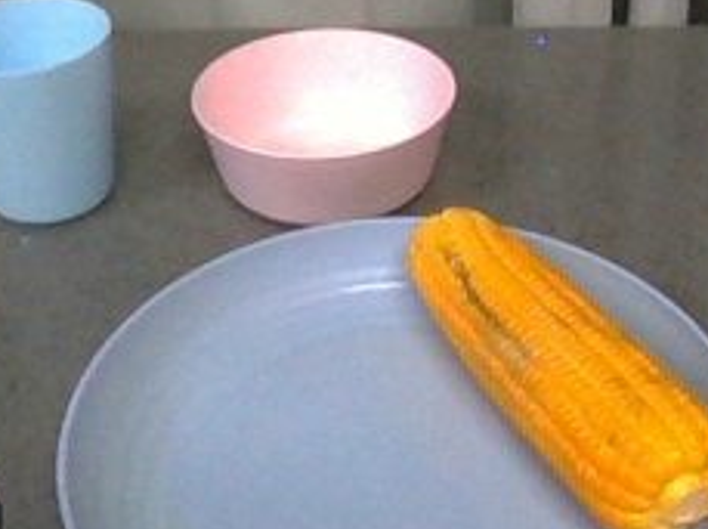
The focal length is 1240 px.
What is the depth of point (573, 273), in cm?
46.9
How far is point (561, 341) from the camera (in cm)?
40.8
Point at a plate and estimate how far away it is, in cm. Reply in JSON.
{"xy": [301, 502], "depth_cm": 40.7}
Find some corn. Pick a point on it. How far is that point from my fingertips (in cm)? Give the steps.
Where the fingertips would meet: at (499, 498), depth ~ 10.0 cm
Corn: at (638, 447), depth ~ 37.2 cm
Forward = object depth - fingertip depth = 37.2 - 10.0 = 27.2 cm
Right of the fingertips ~ 6.3 cm
Down from the fingertips ~ 4.6 cm
Straight-line distance = sqrt(forward**2 + right**2 + down**2) = sqrt(27.2**2 + 6.3**2 + 4.6**2) = 28.3 cm
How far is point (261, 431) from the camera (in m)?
0.434
